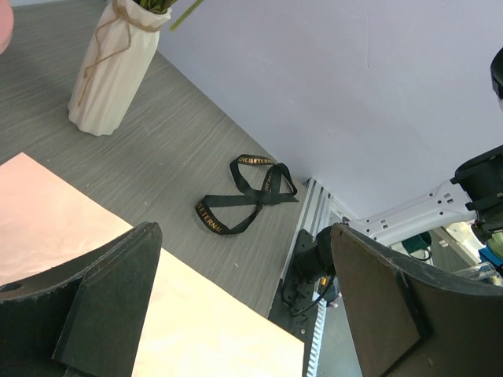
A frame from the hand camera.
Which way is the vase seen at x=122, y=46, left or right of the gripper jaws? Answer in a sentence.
In the photo, the vase seen at x=122, y=46 is found to the left of the gripper.
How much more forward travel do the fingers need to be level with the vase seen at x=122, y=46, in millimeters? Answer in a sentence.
Projected onto the approach axis, the distance from the fingertips to the vase seen at x=122, y=46 comes to 317 millimeters.
